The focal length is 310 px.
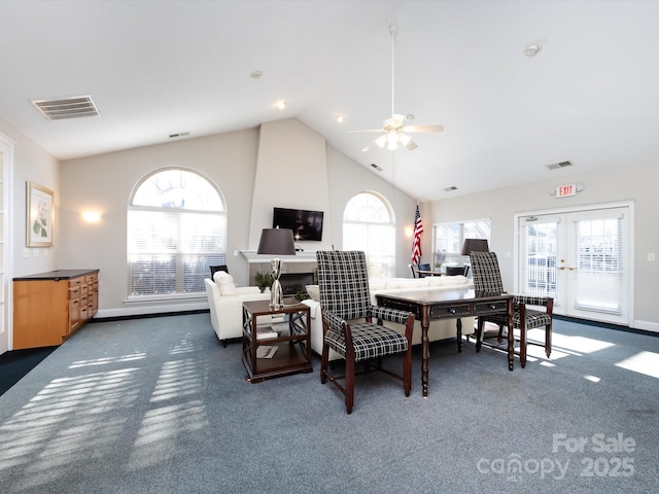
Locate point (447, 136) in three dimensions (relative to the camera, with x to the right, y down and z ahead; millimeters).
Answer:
(2216, -2081, 5816)

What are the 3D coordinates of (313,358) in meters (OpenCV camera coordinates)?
(-0.18, 1.26, 3.50)

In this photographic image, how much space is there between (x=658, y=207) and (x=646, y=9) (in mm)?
3093

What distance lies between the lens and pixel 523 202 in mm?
6398

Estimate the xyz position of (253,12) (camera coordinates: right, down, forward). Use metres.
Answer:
(-0.73, -2.25, 2.97)

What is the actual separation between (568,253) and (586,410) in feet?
14.2

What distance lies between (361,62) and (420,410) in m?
4.87

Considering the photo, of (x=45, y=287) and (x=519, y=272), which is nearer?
(x=45, y=287)

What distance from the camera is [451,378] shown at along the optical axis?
3.01 m

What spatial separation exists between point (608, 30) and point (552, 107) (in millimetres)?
1222

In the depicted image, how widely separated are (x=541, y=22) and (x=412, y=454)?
4.40 m

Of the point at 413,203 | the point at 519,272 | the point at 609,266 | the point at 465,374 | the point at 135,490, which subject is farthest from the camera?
the point at 413,203

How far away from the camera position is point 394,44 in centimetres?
446

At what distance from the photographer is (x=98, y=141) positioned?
16.0ft

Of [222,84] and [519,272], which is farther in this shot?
[519,272]

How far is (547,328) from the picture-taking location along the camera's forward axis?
3.57 m

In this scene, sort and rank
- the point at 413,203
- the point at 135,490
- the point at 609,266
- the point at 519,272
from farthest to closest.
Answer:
the point at 413,203 → the point at 519,272 → the point at 609,266 → the point at 135,490

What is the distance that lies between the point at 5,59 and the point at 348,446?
406 centimetres

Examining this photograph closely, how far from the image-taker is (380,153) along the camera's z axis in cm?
726

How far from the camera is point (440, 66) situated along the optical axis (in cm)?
448

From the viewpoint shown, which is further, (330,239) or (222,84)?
(330,239)

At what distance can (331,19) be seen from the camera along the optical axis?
3.62 metres

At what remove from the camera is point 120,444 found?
76.9 inches
